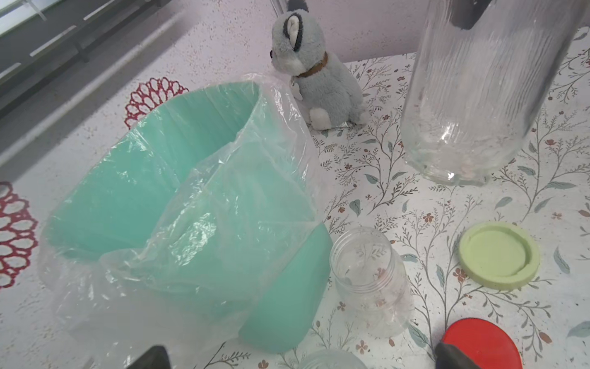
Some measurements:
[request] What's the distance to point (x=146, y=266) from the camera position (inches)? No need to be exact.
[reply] 7
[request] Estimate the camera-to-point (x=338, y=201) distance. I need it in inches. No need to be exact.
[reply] 19
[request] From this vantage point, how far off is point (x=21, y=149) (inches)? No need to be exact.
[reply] 17
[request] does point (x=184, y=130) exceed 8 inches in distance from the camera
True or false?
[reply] true
